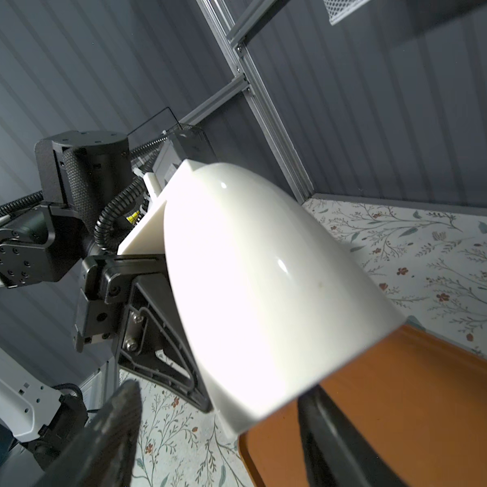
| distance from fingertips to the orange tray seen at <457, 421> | 31.3 cm. |
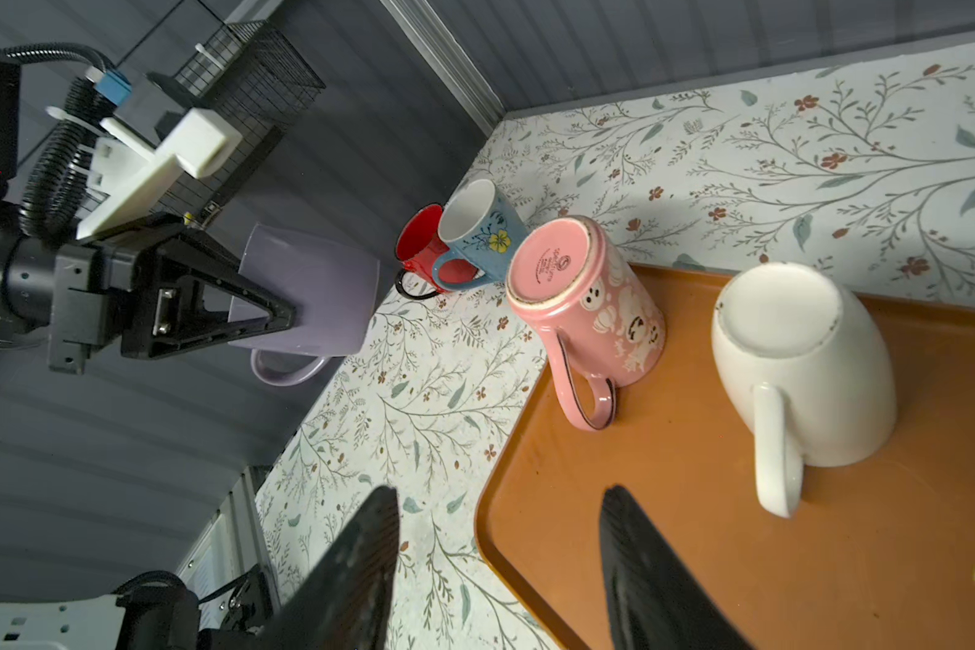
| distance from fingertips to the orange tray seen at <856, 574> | 23.0 cm. |
